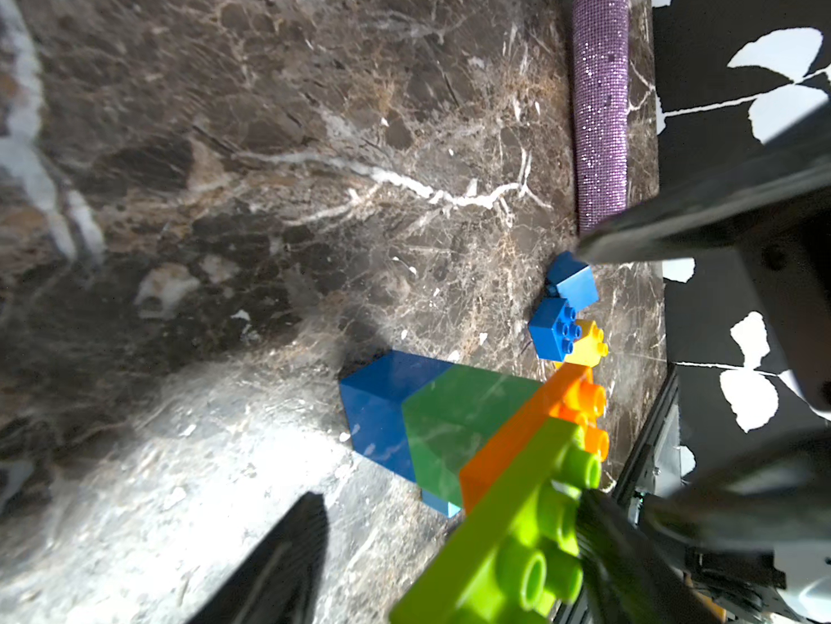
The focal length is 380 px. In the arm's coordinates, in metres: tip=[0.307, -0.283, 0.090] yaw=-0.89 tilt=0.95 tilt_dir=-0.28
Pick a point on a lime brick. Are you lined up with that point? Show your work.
Lime brick: at (506, 549)
Spot straight below the gripper: (445, 505)
Error right in the picture ≈ -0.007 m, after correcting for the viewing angle (in raw pixels, the point is right of the landing spot)
Error up in the picture ≈ 0.002 m
Picture right, in the arm's axes = (cos(yaw), sin(yaw)) = (cos(-0.89), sin(-0.89)) = (0.629, -0.777)
Picture up, in the arm's axes = (-sin(yaw), cos(yaw)) = (0.777, 0.629)
Move = error right * picture right + error up * picture up = -0.007 * (0.629, -0.777) + 0.002 * (0.777, 0.629) = (-0.003, 0.007) m
Target = tip + move = (0.307, -0.283) + (-0.003, 0.007) = (0.304, -0.276) m
Distance to move = sqrt((-0.003)^2 + 0.007^2) = 0.008 m
Lined up (within 0.02 m)? 0.008 < 0.02, so yes
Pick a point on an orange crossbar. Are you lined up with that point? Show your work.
Orange crossbar: at (524, 431)
Spot straight below the gripper: (445, 505)
Error right in the picture ≈ 0.021 m
Error up in the picture ≈ 0.014 m
Picture right, in the arm's axes = (cos(yaw), sin(yaw)) = (cos(-0.89), sin(-0.89)) = (0.629, -0.777)
Picture up, in the arm's axes = (-sin(yaw), cos(yaw)) = (0.777, 0.629)
Move = error right * picture right + error up * picture up = 0.021 * (0.629, -0.777) + 0.014 * (0.777, 0.629) = (0.024, -0.008) m
Target = tip + move = (0.307, -0.283) + (0.024, -0.008) = (0.331, -0.291) m
Distance to move = sqrt(0.024^2 + (-0.008)^2) = 0.025 m
Lined up (within 0.02 m)? 0.025 >= 0.02, so no
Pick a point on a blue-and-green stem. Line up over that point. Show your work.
Blue-and-green stem: at (410, 414)
Spot straight below the gripper: (445, 505)
Error right in the picture ≈ 0.018 m, after correcting for the viewing angle (in raw pixels, the point is left of the landing spot)
Error up in the picture ≈ 0.011 m
Picture right, in the arm's axes = (cos(yaw), sin(yaw)) = (cos(-0.89), sin(-0.89)) = (0.629, -0.777)
Picture up, in the arm's axes = (-sin(yaw), cos(yaw)) = (0.777, 0.629)
Move = error right * picture right + error up * picture up = 0.018 * (0.629, -0.777) + 0.011 * (0.777, 0.629) = (0.020, -0.007) m
Target = tip + move = (0.307, -0.283) + (0.020, -0.007) = (0.327, -0.290) m
Distance to move = sqrt(0.020^2 + (-0.007)^2) = 0.021 m
Lined up already (within 0.02 m)? 0.021 >= 0.02, so no
